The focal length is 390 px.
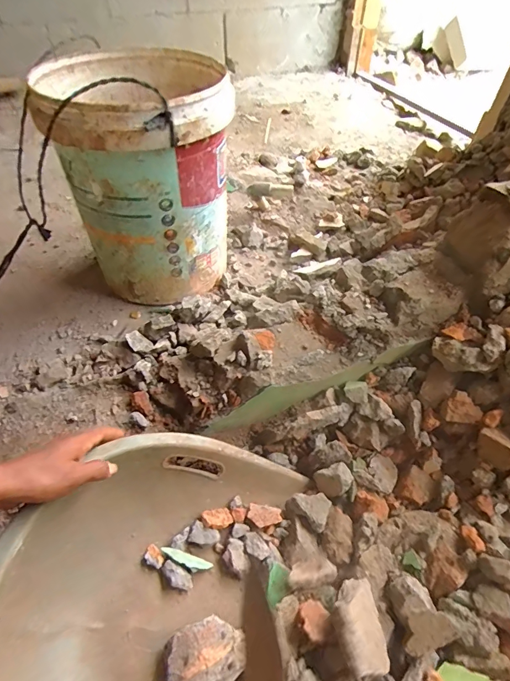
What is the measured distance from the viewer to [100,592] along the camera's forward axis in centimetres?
50.5

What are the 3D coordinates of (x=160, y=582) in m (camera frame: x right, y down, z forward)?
(-0.127, 0.326, 0.522)

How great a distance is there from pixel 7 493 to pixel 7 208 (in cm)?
88.1

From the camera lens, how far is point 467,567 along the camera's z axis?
0.482 m

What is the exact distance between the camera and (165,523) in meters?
0.556

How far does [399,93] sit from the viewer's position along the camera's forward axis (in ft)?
4.923

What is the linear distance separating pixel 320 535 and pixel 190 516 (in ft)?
0.616

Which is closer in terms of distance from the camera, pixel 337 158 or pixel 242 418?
pixel 242 418

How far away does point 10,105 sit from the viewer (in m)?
1.309

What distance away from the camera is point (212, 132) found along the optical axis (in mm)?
602

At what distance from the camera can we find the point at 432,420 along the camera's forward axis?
1.872 ft

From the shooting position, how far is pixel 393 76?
1521 millimetres

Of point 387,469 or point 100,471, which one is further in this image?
point 387,469

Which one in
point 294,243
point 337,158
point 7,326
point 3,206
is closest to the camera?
point 7,326

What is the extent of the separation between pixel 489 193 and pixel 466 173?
0.483m

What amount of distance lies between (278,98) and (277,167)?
53.1cm

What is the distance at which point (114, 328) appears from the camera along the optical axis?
766 mm

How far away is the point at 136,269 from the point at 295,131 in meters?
0.878

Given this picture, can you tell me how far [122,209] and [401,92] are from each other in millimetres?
1371

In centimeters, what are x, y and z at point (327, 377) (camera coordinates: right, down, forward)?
(11.3, 5.8, 61.0)

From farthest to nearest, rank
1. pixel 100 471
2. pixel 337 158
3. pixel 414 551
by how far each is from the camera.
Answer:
1. pixel 337 158
2. pixel 414 551
3. pixel 100 471

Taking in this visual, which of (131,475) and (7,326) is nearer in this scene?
(131,475)

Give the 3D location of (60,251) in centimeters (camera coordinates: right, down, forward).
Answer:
(-44.9, -20.4, 91.6)
